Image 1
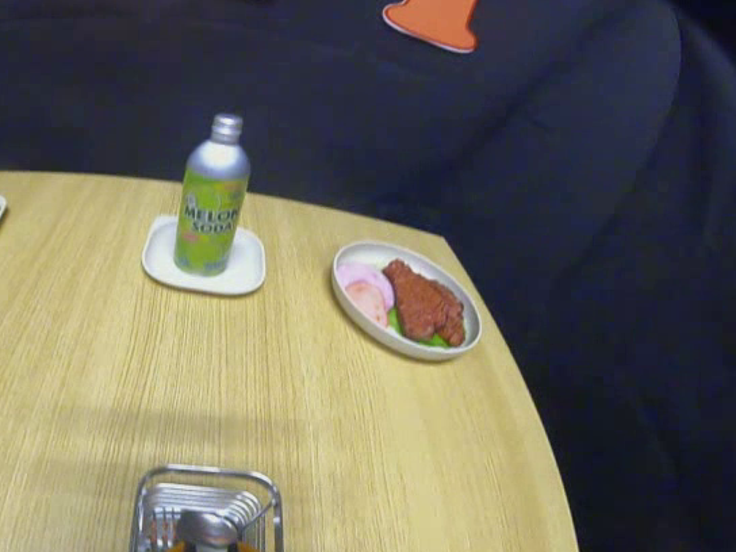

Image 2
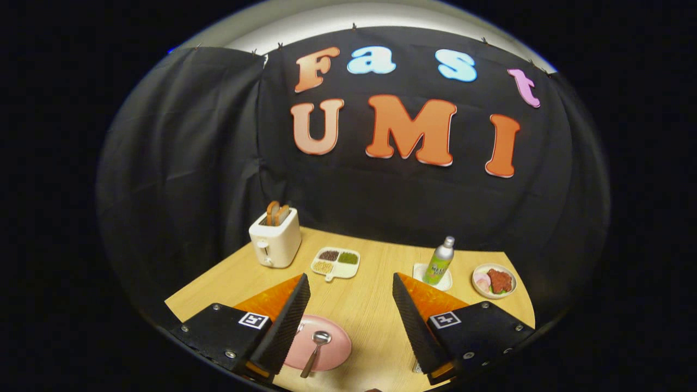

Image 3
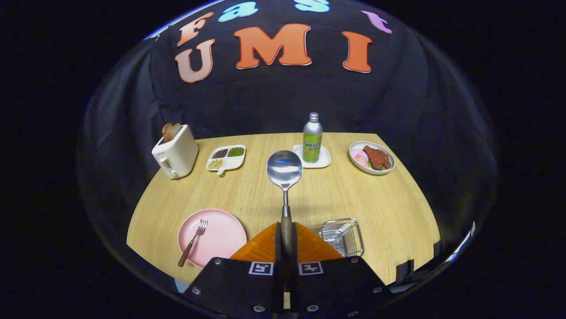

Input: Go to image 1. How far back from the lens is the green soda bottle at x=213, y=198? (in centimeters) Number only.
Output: 40.4
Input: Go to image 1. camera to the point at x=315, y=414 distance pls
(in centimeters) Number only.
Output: 36.8
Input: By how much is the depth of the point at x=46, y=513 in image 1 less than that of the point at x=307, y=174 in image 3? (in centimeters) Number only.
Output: 29.5
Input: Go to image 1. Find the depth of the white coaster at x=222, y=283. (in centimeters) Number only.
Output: 46.3
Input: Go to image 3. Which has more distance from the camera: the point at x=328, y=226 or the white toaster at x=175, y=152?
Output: white toaster at x=175, y=152
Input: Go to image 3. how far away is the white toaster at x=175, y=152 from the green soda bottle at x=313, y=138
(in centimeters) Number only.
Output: 50.0
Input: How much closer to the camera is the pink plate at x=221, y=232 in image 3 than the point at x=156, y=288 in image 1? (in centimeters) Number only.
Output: 10.3
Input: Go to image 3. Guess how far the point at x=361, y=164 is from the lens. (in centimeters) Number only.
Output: 48.6
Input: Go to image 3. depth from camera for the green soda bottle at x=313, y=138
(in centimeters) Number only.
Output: 44.7
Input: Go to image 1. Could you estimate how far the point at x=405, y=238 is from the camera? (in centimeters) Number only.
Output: 72.6
